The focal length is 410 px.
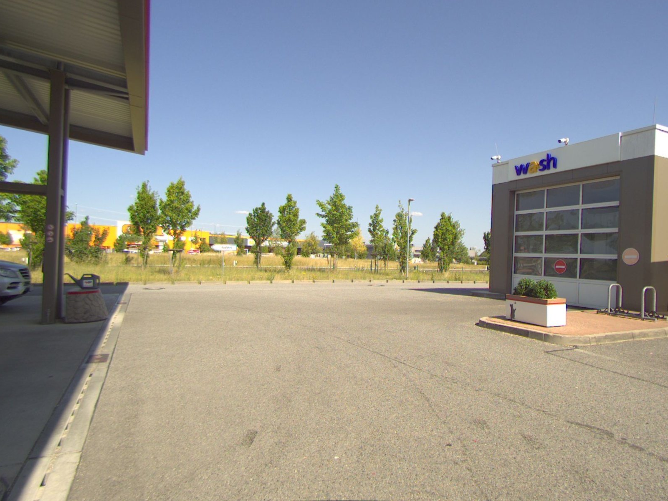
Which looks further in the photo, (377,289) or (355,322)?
(377,289)

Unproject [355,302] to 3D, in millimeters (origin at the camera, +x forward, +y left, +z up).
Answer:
(11522, -596, -1395)

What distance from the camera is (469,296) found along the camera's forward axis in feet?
43.4

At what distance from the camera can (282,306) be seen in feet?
34.7

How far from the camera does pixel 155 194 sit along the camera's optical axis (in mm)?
27482

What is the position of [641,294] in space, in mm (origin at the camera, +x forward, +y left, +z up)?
(9821, -7516, -1041)

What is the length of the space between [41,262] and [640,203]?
13299mm

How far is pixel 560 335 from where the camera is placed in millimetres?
6655

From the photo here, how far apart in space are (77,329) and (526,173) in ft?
41.3

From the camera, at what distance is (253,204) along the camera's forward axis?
33.0m

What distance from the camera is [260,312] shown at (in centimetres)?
950

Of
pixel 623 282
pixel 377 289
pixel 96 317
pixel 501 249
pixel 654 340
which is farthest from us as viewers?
pixel 377 289

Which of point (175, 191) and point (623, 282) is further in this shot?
point (175, 191)

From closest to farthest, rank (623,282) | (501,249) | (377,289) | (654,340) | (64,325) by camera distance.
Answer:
(654,340) → (64,325) → (623,282) → (501,249) → (377,289)

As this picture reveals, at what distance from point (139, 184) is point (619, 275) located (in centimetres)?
2714

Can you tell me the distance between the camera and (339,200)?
102 ft

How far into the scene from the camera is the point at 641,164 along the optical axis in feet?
32.6

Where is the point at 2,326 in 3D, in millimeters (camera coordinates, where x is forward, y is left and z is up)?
(7407, 5840, -1290)

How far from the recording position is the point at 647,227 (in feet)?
32.2

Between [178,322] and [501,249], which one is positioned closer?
[178,322]

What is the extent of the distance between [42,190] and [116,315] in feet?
8.97

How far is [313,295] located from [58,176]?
731 cm

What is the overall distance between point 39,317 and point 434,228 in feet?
102
